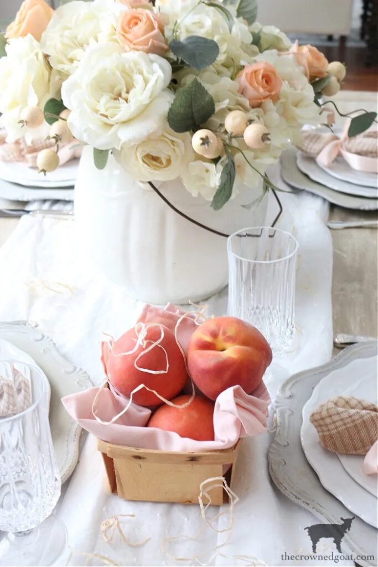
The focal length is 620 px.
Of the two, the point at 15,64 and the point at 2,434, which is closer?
the point at 2,434

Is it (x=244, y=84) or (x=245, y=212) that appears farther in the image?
(x=245, y=212)

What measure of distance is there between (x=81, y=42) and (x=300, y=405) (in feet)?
1.67

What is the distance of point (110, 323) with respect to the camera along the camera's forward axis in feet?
2.97

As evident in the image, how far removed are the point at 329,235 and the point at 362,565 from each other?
680mm

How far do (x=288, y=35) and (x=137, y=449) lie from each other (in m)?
4.01

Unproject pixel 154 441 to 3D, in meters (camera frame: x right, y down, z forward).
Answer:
(-0.03, 0.15, 0.58)

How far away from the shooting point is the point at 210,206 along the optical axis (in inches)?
32.7

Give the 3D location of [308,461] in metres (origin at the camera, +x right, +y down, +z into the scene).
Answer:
(0.12, 0.19, 0.65)

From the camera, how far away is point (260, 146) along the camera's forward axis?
0.71 metres

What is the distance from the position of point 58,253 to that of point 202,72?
0.46 meters

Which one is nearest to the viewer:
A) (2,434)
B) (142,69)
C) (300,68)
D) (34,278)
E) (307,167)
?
(2,434)

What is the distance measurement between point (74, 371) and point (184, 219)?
0.82 ft

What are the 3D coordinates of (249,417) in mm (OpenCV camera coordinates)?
(56, 124, 576)

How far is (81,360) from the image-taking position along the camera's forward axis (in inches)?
32.6

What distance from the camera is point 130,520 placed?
0.60 meters

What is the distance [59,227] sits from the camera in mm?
1148

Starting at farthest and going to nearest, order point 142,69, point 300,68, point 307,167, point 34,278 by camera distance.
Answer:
point 307,167 → point 34,278 → point 300,68 → point 142,69

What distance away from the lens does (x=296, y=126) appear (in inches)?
32.0

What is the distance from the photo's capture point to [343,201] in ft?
4.00

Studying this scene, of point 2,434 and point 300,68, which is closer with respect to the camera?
point 2,434

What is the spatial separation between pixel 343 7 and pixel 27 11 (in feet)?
10.5

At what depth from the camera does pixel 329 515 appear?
1.95 ft
